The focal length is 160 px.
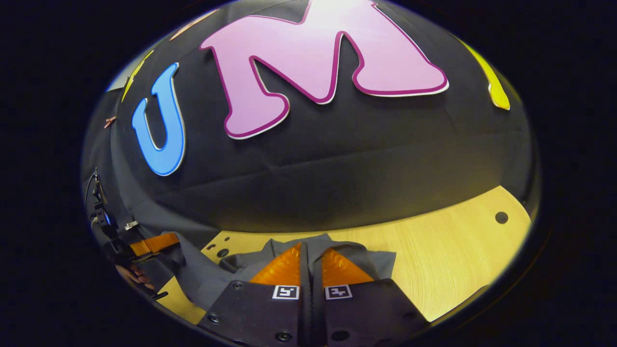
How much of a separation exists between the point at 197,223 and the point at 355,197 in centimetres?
65.5

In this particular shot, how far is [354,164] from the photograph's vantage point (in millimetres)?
237

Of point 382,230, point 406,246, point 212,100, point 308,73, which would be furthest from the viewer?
point 382,230

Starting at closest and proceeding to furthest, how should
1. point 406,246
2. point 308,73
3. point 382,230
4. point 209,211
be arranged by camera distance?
1. point 308,73
2. point 406,246
3. point 382,230
4. point 209,211

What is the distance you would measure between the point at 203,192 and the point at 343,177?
0.359 meters

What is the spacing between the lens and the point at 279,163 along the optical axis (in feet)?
0.835

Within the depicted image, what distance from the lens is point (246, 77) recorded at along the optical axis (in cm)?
16.9

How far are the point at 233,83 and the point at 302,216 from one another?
336mm

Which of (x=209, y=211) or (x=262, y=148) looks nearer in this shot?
(x=262, y=148)

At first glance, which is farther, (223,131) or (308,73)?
(223,131)

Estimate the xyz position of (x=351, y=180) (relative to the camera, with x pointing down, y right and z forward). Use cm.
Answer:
(0.6, 7.2, 25.8)

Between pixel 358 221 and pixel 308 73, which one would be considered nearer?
pixel 308 73

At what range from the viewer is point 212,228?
1.750 feet

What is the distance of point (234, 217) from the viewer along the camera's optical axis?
0.407 m

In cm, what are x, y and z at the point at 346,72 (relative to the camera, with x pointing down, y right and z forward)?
(-15.7, 4.9, 15.3)

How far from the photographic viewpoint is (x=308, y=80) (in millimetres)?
166

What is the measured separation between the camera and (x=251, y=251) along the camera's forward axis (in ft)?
1.322

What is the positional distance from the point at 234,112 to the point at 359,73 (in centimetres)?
19.5

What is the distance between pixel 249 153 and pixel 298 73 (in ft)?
0.545

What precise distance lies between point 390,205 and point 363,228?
0.125 meters

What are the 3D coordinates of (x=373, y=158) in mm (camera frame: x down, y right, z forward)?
(-33, 100, 225)

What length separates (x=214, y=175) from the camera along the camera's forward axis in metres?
0.296

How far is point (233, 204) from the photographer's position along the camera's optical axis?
35.9cm
